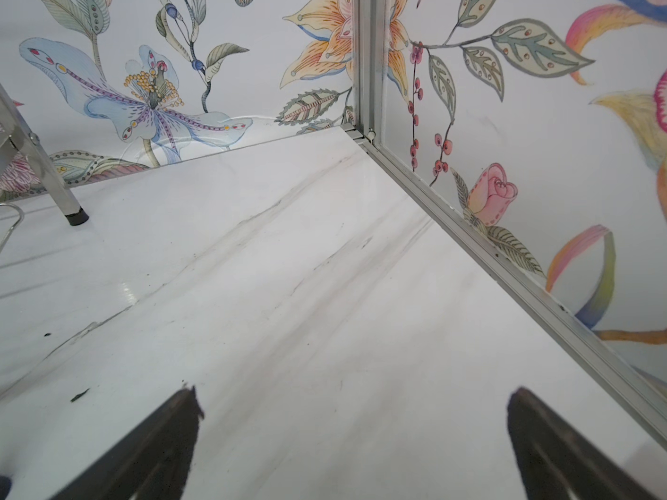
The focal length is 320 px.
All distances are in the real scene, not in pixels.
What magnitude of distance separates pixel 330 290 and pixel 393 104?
31.1 cm

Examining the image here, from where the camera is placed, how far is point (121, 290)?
264 millimetres

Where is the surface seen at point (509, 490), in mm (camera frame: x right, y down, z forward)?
(86, 108, 157)

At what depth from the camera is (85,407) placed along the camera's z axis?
20.1cm

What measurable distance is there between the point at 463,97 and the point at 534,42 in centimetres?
8.7

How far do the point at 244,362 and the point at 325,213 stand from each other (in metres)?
0.15

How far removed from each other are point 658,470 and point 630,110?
189mm

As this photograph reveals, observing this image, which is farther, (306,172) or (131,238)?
(306,172)

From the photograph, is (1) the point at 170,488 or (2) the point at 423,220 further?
(2) the point at 423,220

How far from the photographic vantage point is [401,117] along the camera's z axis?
0.43 meters

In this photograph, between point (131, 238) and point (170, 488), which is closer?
point (170, 488)

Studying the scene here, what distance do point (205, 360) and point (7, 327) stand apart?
0.16m

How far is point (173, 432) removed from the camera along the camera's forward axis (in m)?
0.09

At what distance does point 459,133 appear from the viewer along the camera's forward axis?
1.096 ft

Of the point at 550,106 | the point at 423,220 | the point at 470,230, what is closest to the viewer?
the point at 550,106

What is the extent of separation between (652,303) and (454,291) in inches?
5.15

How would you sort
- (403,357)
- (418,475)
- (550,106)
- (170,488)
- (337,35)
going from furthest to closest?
(337,35)
(550,106)
(403,357)
(418,475)
(170,488)

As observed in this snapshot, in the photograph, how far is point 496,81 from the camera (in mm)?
271

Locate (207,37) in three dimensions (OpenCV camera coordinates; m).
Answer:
(-0.155, -0.247, 0.384)

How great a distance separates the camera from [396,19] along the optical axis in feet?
1.24

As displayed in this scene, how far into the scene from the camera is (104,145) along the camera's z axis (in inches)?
16.33

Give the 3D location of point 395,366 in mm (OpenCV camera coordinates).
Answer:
(40, 68, 203)

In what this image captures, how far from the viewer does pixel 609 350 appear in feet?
0.81
